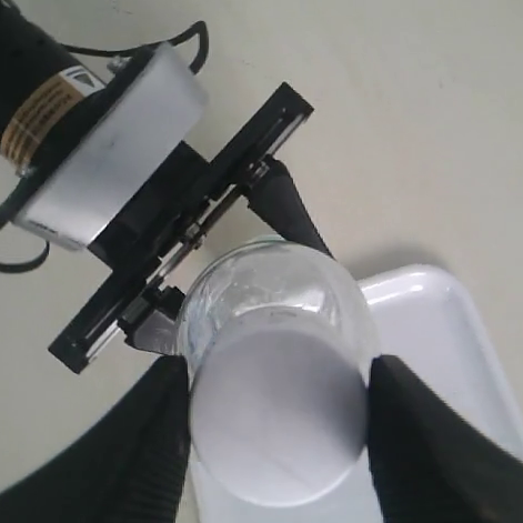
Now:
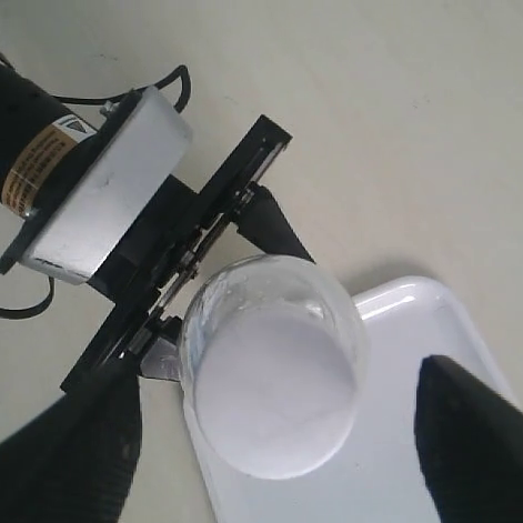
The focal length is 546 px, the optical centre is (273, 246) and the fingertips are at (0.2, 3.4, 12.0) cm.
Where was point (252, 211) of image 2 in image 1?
[265, 187]
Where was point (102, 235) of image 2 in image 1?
[103, 202]
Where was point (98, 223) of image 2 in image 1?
[99, 188]
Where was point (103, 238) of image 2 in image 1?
[104, 204]
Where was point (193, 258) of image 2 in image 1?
[199, 231]
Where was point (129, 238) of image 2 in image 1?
[133, 205]
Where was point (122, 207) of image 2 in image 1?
[128, 172]
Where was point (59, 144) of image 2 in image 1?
[65, 97]
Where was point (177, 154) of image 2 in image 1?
[190, 120]
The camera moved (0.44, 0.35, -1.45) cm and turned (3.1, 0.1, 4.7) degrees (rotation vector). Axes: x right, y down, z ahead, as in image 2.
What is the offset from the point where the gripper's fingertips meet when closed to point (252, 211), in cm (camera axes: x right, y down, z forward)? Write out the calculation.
Match in image 1: (265, 187)
Lens distortion: small
With the camera's turn undone = (265, 187) rotated by (-3.1, -0.1, -4.7) degrees = (261, 218)
Parallax in x = 261 − 252 = 9 px, too small to triangulate
Depth ≈ 25.8 cm
Right of the camera = (x − centre x) × depth / focal length = (252 − 273) × 25.8 / 546 = -1.0 cm
Down from the camera = (y − centre y) × depth / focal length = (211 − 246) × 25.8 / 546 = -1.7 cm
From the fingertips = (right, down, depth) − fingertips = (-1.0, -1.7, 25.8) − (0.2, 3.4, 12.0) = (-1.2, -5.1, 13.8) cm
If I closed now, would that point be between the fingertips? no
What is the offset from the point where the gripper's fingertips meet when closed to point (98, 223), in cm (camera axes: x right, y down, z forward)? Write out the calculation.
Match in image 1: (99, 188)
Lens distortion: small
With the camera's turn undone = (99, 188) rotated by (-3.1, -0.1, -4.7) degrees = (96, 232)
Parallax in y = 232 − 223 = 9 px, too small to triangulate
Depth ≈ 18.4 cm
Right of the camera = (x − centre x) × depth / focal length = (98 − 273) × 18.4 / 546 = -5.9 cm
Down from the camera = (y − centre y) × depth / focal length = (223 − 246) × 18.4 / 546 = -0.8 cm
From the fingertips = (right, down, depth) − fingertips = (-5.9, -0.8, 18.4) − (0.2, 3.4, 12.0) = (-6.1, -4.2, 6.4) cm
If I closed now, would that point be between the fingertips? no
